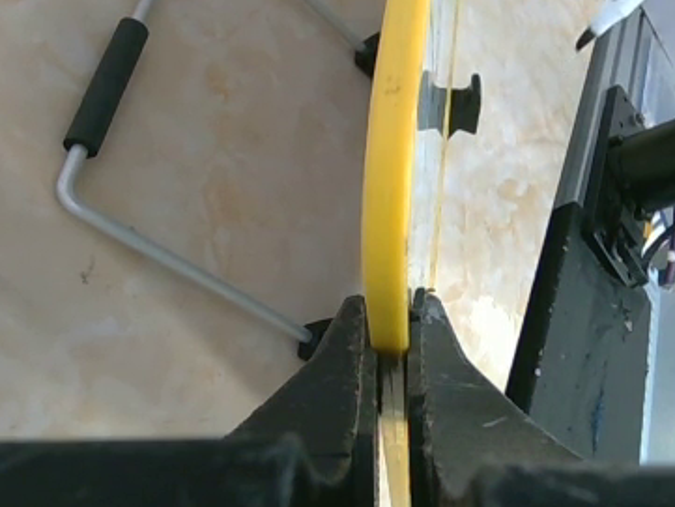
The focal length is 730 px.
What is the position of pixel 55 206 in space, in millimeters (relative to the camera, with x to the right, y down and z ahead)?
(-81, -14, 216)

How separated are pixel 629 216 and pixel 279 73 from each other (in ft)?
1.108

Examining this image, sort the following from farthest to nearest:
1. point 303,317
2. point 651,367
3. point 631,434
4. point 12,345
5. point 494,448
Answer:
point 651,367
point 631,434
point 303,317
point 12,345
point 494,448

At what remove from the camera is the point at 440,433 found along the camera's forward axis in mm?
80

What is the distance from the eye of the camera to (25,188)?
21.1cm

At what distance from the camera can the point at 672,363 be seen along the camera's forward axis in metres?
0.543

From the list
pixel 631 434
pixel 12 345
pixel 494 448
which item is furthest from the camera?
pixel 631 434

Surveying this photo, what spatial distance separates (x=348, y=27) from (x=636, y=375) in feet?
1.006

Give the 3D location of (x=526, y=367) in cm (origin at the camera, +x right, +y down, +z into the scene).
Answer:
(10.4, 6.2, 39.7)

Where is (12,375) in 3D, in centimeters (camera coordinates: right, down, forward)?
(-8.4, 3.1, 19.6)

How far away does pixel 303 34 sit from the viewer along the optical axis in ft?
1.052

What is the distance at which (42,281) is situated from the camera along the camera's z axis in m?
0.208

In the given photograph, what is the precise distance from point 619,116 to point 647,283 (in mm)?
141

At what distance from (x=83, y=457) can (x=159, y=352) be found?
0.199 metres

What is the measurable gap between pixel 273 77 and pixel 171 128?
6.2cm

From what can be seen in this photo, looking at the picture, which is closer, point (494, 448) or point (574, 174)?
point (494, 448)

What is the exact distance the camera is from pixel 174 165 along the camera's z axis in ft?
0.823

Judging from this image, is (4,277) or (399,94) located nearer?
(399,94)

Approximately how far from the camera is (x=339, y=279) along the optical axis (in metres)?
0.297

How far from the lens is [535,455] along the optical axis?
0.243 ft

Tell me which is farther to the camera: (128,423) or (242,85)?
(242,85)

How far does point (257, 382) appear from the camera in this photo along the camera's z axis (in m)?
0.253

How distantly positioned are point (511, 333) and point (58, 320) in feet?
0.813
